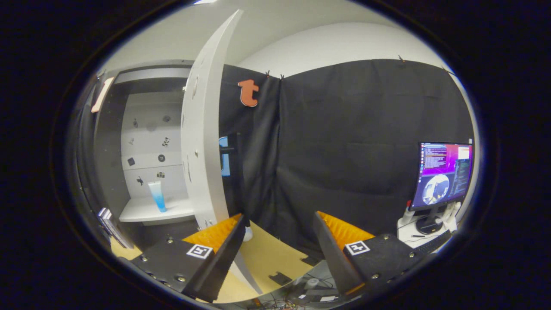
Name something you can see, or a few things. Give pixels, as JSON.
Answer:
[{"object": "white shelf", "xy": [150, 211]}, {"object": "tall white cabinet", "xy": [150, 142]}, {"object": "white cabinet door", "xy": [204, 128]}, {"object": "lit computer monitor", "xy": [443, 174]}]

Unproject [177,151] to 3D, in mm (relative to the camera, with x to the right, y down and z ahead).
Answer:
(-533, -53, 601)

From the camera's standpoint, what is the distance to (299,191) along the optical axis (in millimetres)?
1174

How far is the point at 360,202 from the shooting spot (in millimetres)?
832

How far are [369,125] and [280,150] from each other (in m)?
0.816

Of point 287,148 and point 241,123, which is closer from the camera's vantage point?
point 241,123

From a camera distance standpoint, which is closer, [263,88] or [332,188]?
[332,188]

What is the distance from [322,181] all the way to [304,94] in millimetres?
855

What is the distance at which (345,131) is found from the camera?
0.887m

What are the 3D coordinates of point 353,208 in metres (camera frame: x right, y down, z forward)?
(0.540, 0.395, 0.866)

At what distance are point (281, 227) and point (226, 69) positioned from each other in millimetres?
1807

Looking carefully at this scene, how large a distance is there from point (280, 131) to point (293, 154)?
0.283 metres

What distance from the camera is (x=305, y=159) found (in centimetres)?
112.6

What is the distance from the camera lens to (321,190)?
1.040 metres

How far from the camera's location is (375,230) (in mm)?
735

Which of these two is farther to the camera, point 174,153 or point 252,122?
point 252,122

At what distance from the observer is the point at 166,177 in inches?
21.75

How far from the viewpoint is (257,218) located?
1297 mm
